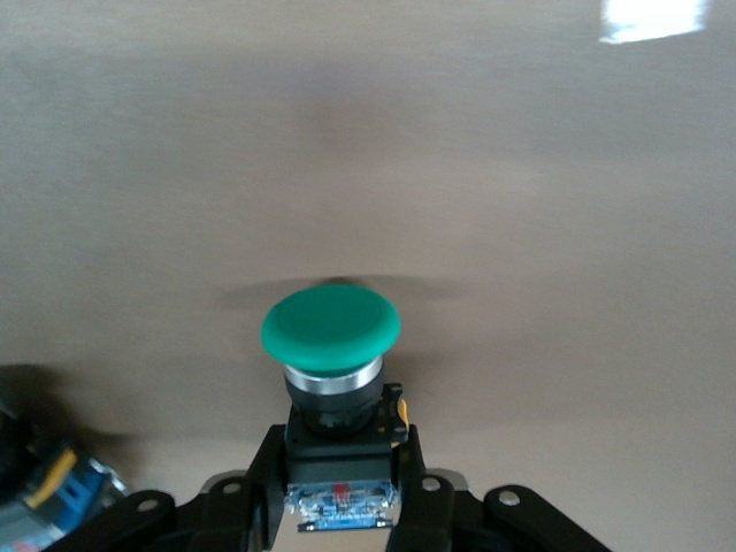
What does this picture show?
It shows a black gripper around a green-topped push button over a plain greyish-beige surface, with another partly visible object at the lower left.

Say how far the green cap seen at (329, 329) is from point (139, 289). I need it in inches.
2.7 inches

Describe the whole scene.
A green mushroom-shaped push button with a silver collar and a black base sits between two black gripper fingers, above a plain greyish-beige surface. A blurry object with blue, yellow and black parts is at the lower left. A bright patch of light shows at the top right.

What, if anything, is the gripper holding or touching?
The gripper appears to be holding the green push button by its black and clear base.

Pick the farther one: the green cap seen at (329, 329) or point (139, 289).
point (139, 289)

